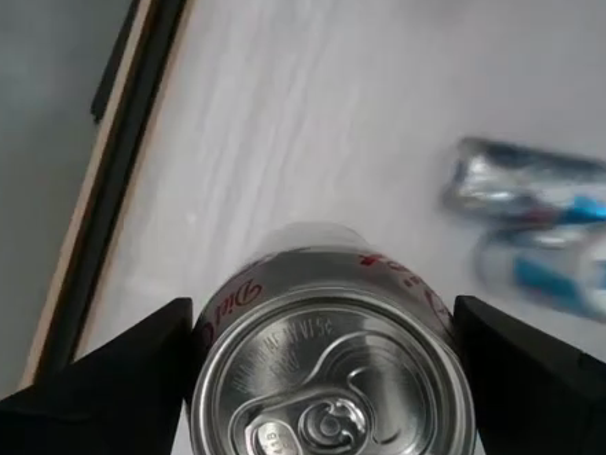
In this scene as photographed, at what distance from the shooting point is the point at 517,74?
13.97 inches

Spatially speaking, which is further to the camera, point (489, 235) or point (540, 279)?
point (489, 235)

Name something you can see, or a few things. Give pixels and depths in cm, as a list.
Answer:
- silver Diet Coke can (329, 392): 8.1 cm

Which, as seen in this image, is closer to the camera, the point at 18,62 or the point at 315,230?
the point at 315,230

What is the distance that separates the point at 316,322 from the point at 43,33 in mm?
1365

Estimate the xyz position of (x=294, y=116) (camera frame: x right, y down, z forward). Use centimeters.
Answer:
(-0.7, -8.7, 35.1)

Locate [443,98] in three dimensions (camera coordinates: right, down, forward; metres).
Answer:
(0.107, -0.099, 0.353)

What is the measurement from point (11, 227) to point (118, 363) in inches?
49.76

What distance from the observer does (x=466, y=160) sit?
0.311m

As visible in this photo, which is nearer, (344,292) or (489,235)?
(344,292)

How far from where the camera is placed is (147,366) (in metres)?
0.071

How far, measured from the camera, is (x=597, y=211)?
0.990 ft

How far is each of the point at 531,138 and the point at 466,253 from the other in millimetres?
101

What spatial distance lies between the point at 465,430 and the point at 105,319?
32.2cm

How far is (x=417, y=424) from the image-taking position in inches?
3.23

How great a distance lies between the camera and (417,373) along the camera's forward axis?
3.20 inches

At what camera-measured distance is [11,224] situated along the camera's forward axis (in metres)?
1.101

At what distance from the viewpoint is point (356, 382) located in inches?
3.21
